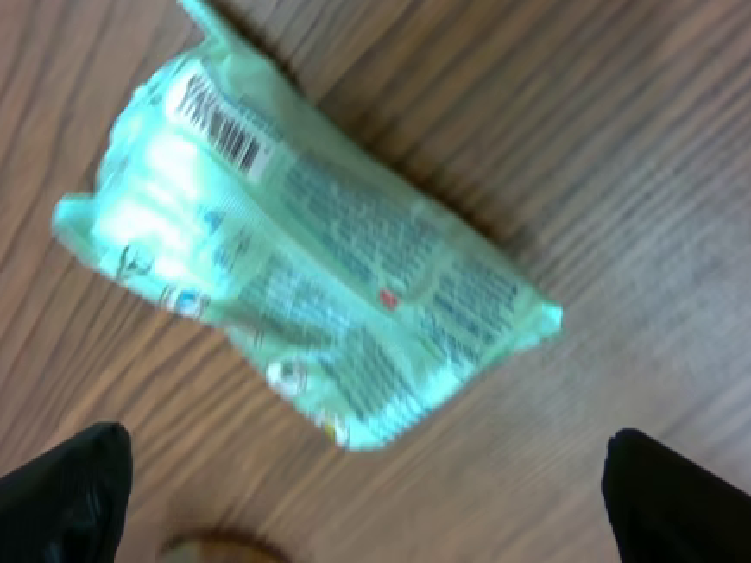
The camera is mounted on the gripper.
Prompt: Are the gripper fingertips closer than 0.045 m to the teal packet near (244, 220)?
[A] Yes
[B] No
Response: [B] No

